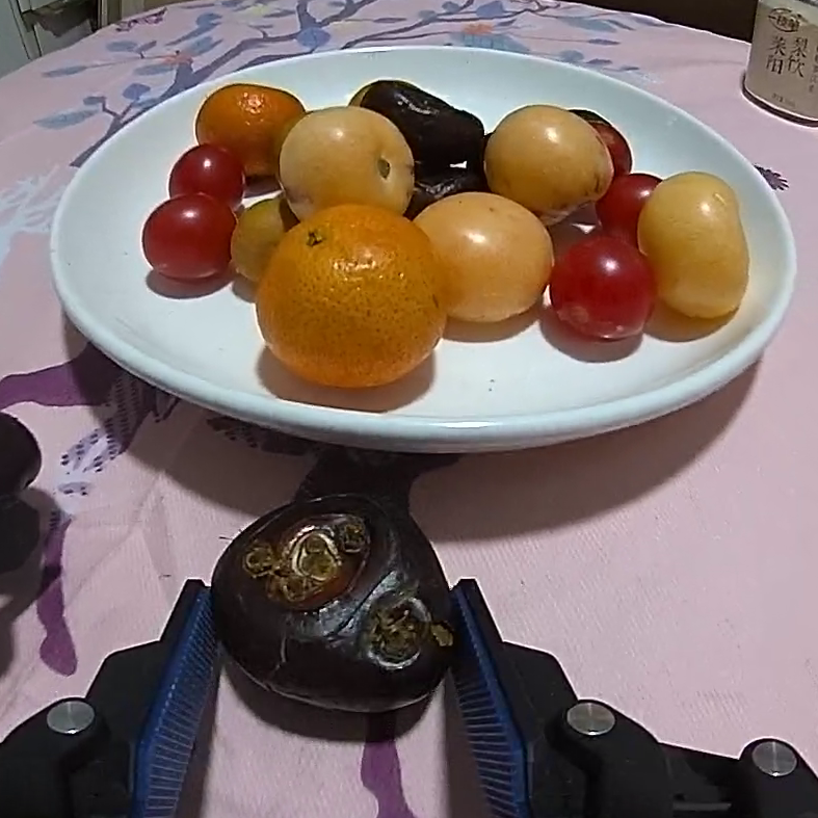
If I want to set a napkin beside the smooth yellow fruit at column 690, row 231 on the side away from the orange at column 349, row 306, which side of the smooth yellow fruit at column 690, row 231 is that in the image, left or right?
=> Right
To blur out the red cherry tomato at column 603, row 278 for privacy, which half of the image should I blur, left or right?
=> Right
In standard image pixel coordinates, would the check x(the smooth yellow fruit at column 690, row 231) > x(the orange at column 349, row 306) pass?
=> Yes
